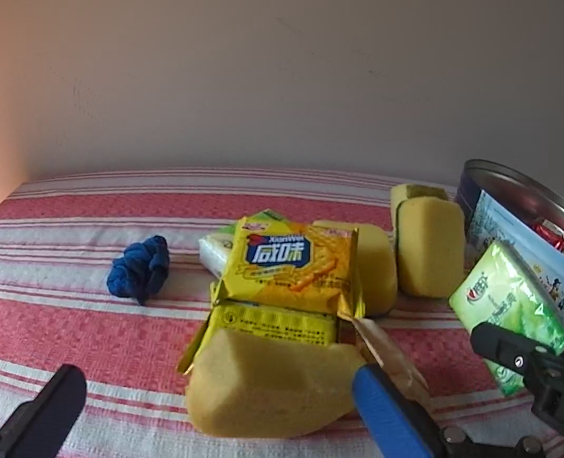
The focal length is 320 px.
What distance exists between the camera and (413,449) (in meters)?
0.064

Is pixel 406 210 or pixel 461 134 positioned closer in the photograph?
pixel 406 210

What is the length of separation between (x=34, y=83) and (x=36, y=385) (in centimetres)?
37.8

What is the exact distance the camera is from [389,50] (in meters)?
0.342

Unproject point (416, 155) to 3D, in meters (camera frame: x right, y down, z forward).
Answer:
(0.191, -0.106, 0.419)

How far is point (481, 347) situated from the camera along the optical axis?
0.166m

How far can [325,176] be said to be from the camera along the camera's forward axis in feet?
1.289

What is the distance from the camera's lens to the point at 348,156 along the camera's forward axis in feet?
1.358

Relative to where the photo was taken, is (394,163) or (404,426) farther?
(394,163)

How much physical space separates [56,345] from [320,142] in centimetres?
35.8

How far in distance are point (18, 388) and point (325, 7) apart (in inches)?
17.52

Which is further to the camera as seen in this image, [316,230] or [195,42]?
[195,42]

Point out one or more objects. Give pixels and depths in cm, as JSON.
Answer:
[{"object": "blue scrunchie", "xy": [139, 271], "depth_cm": 18.3}, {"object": "white tissue pack", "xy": [218, 246], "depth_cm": 20.6}, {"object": "red-and-white striped cloth", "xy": [69, 337], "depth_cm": 15.7}, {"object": "yellow sponge", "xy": [269, 388], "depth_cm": 9.6}]

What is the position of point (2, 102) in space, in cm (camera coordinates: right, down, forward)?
(-36.5, -19.7, 29.6)

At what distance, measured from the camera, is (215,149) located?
0.390 m

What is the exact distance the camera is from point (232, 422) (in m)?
0.100

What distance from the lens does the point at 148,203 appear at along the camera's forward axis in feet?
0.985
